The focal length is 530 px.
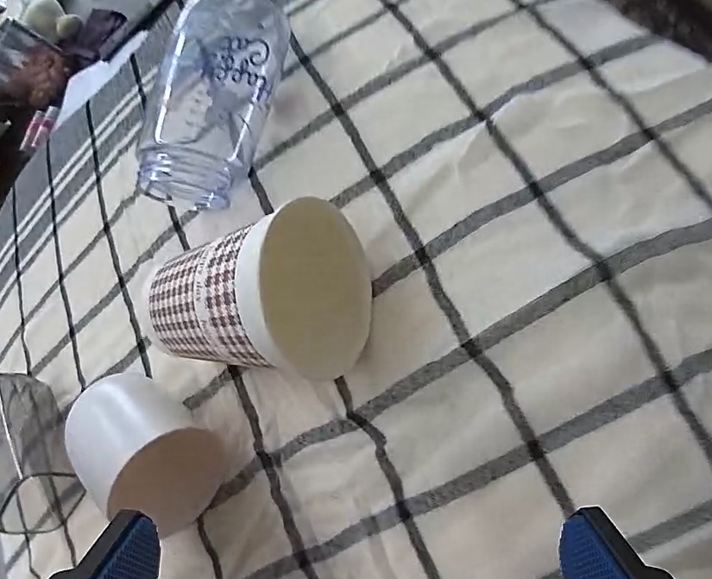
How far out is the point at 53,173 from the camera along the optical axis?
41.3cm

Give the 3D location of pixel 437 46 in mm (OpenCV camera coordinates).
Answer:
(43, -132, 263)

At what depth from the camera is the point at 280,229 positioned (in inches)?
7.53

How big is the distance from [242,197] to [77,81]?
0.531 m

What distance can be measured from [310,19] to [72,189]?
231 millimetres

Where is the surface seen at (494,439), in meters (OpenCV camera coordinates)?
(0.054, 0.057, 0.194)

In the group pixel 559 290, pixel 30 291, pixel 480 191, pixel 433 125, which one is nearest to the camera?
pixel 559 290

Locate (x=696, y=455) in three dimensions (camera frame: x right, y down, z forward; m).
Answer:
(0.125, 0.056, 0.158)

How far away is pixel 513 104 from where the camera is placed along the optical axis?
0.766ft

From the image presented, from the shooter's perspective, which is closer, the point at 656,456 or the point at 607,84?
the point at 656,456

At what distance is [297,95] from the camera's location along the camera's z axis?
0.975 ft

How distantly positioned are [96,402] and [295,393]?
9.5 cm

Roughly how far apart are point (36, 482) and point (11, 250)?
0.724ft

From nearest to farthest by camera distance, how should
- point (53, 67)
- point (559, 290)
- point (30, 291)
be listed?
point (559, 290) < point (30, 291) < point (53, 67)

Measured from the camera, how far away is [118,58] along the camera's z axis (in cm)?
60.0

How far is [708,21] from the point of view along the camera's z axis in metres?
0.652

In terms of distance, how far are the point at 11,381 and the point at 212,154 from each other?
0.202 meters

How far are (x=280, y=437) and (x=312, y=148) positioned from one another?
0.150m

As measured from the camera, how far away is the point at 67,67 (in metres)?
0.652

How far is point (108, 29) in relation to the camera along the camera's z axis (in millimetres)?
633

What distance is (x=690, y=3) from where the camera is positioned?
594 millimetres

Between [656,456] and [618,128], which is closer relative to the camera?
[656,456]
